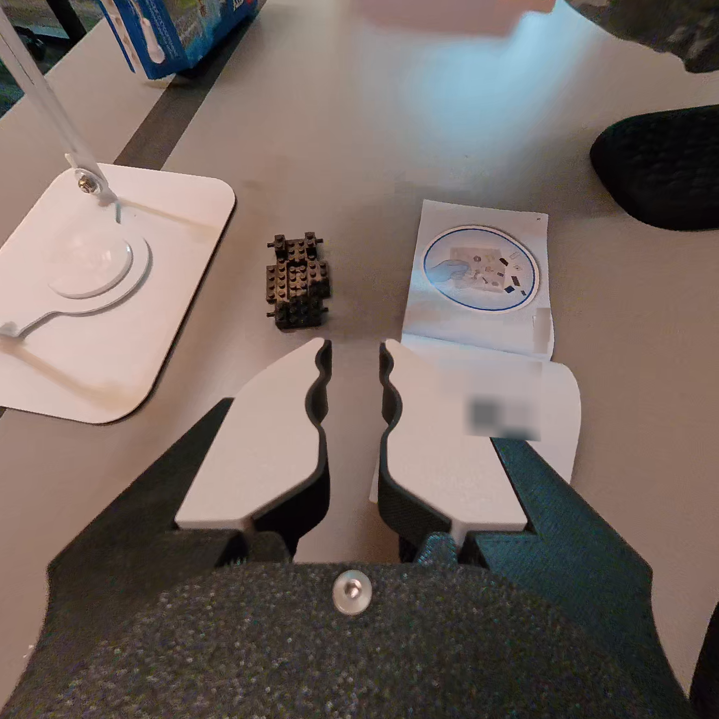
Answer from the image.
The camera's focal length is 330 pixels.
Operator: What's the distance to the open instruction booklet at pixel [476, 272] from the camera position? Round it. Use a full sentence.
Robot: The distance from the camera to the open instruction booklet at pixel [476, 272] is 26 cm.
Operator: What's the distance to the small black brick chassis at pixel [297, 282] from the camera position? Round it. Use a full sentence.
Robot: The distance from the camera to the small black brick chassis at pixel [297, 282] is 26 cm.
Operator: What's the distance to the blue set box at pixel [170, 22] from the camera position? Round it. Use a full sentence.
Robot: The distance from the camera to the blue set box at pixel [170, 22] is 33 cm.
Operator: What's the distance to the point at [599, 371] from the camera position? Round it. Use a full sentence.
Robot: The distance from the camera to the point at [599, 371] is 23 cm.
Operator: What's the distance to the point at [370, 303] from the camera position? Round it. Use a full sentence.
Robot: The distance from the camera to the point at [370, 303] is 25 cm.
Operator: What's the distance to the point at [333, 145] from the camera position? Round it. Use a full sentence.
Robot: The distance from the camera to the point at [333, 145] is 32 cm.
